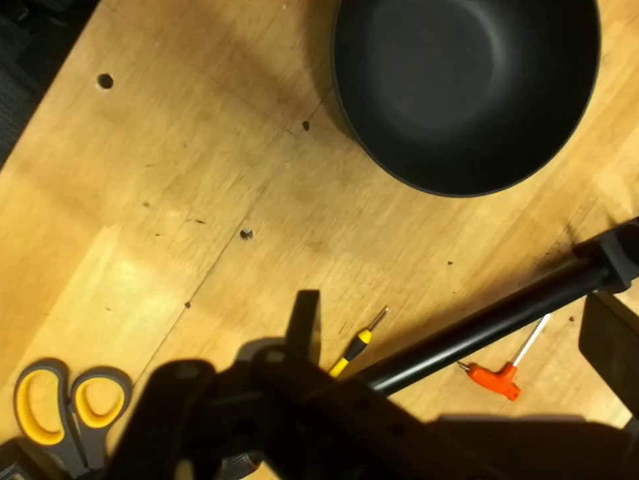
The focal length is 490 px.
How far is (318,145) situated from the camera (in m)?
0.351

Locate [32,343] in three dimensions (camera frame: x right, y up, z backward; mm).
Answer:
(-203, -73, -367)

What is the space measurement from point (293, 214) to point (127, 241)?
117 mm

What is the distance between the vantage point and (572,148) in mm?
382

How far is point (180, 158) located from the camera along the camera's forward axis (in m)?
0.341

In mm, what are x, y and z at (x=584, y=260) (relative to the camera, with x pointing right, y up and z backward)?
(217, -17, -384)

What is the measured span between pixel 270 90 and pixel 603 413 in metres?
0.445

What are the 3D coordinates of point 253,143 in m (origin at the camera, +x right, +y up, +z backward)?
(-0.045, 0.067, -0.345)

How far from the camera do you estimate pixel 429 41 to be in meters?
0.336

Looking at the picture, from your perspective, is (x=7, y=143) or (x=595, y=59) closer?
(x=595, y=59)

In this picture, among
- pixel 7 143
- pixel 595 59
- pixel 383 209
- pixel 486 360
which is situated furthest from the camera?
pixel 7 143

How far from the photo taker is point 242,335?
15.25 inches

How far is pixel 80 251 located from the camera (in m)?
0.351

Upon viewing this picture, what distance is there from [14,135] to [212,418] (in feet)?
4.158

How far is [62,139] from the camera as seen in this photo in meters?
0.328

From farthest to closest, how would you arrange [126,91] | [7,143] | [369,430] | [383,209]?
[7,143] > [383,209] > [126,91] > [369,430]

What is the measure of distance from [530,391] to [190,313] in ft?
1.053

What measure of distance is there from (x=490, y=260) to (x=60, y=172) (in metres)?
0.325

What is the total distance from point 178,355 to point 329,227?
152 millimetres

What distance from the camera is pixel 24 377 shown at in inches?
14.30

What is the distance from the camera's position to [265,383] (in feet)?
0.357

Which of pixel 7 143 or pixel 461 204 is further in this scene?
pixel 7 143

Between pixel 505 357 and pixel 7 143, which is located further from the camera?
pixel 7 143
